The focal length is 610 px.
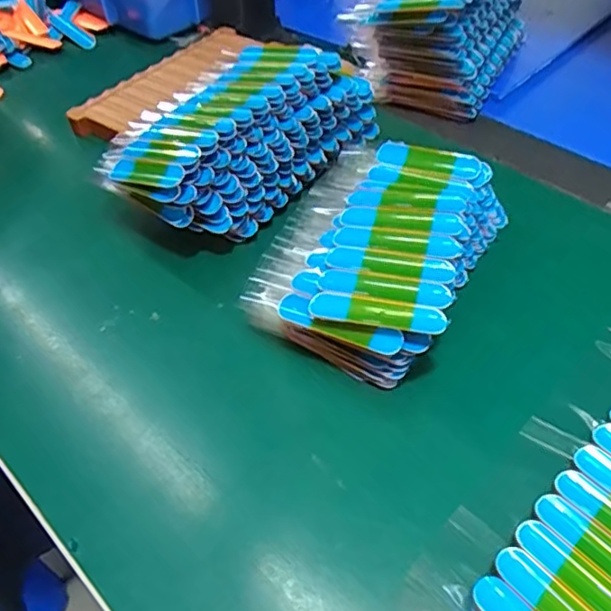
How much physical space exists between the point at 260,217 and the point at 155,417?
0.462 feet

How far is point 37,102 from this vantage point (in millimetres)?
532

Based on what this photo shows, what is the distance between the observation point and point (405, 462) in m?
0.267

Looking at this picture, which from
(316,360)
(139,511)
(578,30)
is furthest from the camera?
(578,30)

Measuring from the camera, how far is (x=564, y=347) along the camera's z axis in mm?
301

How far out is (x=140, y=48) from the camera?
59.1cm

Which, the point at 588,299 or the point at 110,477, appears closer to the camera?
the point at 110,477

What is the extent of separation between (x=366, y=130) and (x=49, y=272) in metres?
0.235

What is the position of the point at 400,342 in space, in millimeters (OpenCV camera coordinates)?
(43, 17, 276)

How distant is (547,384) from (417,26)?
0.903 feet

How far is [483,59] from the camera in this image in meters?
0.459

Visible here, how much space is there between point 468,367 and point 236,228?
0.155 meters

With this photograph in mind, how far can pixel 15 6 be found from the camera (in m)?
0.572

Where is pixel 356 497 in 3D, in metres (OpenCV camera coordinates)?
(0.022, 0.081, 0.258)

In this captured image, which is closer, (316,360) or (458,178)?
(316,360)

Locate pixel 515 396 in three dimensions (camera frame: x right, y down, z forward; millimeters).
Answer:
(97, 42, 281)

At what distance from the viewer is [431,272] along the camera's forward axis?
29.3cm

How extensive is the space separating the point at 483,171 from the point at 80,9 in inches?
17.92

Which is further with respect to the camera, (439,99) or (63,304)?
(439,99)

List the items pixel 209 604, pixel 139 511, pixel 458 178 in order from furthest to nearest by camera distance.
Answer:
pixel 458 178 > pixel 139 511 > pixel 209 604

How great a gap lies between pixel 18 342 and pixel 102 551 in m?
0.132

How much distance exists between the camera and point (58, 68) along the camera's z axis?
0.542m

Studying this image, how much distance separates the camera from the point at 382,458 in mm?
270
